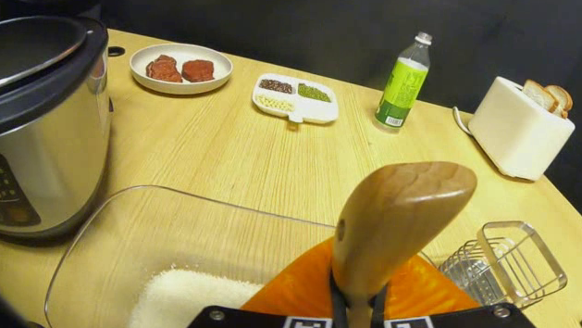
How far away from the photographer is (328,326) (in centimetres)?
7.8

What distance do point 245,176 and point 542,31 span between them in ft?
2.929

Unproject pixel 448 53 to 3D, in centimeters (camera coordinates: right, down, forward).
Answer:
(40.6, -32.0, 64.0)

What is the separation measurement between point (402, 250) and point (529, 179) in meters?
0.582

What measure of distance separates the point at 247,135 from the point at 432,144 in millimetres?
353

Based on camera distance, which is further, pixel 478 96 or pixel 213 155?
pixel 478 96

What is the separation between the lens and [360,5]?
0.586 m

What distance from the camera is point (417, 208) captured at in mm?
73

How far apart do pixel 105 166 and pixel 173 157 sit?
0.311 ft

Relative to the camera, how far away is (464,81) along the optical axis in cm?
68.8

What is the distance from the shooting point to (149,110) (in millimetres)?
433

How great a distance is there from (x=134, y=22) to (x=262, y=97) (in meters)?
0.535

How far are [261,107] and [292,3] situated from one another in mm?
335

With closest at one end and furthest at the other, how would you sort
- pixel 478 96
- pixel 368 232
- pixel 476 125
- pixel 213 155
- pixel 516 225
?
1. pixel 368 232
2. pixel 516 225
3. pixel 213 155
4. pixel 476 125
5. pixel 478 96

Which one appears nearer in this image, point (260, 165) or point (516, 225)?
point (516, 225)

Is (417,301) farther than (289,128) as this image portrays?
No

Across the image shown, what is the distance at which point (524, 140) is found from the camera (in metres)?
0.420

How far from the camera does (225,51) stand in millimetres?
712

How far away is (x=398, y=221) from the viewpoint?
7.6 centimetres

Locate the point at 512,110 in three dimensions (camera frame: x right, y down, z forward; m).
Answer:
(0.433, -0.102, 0.457)

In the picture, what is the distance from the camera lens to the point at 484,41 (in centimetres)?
59.6

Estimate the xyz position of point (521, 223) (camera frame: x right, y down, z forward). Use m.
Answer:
(0.201, 0.075, 0.206)

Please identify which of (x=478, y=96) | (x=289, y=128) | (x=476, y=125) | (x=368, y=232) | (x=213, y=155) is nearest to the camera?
(x=368, y=232)
